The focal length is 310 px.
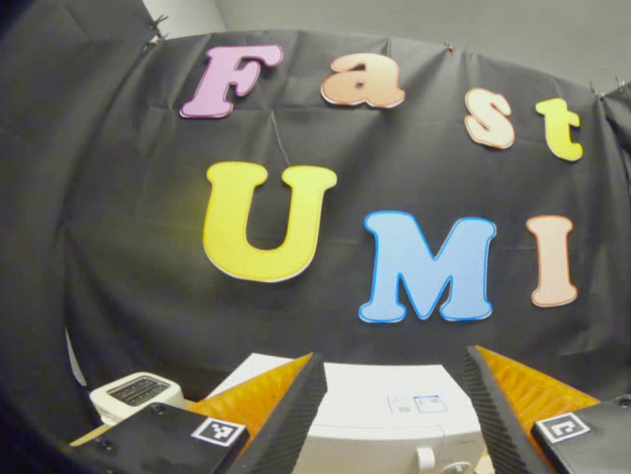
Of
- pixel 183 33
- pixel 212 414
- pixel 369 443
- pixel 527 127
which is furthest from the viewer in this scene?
pixel 183 33

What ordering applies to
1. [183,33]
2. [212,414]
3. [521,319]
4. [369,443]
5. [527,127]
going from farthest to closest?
1. [183,33]
2. [527,127]
3. [521,319]
4. [369,443]
5. [212,414]

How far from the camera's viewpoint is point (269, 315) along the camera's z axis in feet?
2.345

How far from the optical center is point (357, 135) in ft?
2.584

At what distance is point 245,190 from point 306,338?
0.445 m

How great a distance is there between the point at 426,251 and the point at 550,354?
1.779 feet

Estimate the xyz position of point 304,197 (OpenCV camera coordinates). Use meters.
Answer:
(-0.031, -0.111, 0.758)

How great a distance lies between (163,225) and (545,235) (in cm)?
109.2

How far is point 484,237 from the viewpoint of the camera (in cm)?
72.4

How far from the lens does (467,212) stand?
74.0 centimetres

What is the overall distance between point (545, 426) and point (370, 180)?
0.761m

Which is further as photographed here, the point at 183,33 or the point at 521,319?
the point at 183,33

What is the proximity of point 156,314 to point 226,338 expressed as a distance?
209mm

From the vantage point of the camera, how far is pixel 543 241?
700 millimetres

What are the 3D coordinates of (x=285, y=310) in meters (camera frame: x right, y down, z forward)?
(-0.080, 0.201, 0.719)

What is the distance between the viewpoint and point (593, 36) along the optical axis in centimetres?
97.5

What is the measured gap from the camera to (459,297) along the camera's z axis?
0.705 meters

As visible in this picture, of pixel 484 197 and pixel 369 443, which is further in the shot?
pixel 484 197

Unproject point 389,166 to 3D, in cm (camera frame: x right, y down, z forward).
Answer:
(19.4, -21.6, 77.5)

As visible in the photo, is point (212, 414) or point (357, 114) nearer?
point (212, 414)

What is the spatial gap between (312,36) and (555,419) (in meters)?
1.207

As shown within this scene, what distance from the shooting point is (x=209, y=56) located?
864 mm

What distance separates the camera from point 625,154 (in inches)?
25.72
